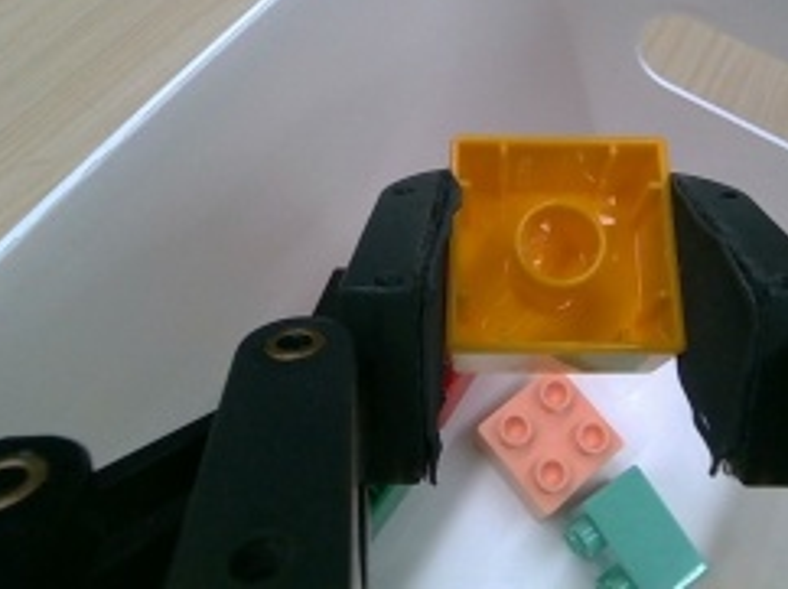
[request] Can the hand, opened 7.1 centimetres, get around the pink brick at (551, 434)? Answer yes or no.
[reply] Yes.
[request] How far away from the viewer does the pink brick at (551, 434) sit? Reply in plain English.
[reply] The camera is 20.7 centimetres from the pink brick at (551, 434).
[request] how far apart the white bin at (301, 66) and the pink brick at (551, 434)
Reply in plain English.
[reply] About 13.1 centimetres.
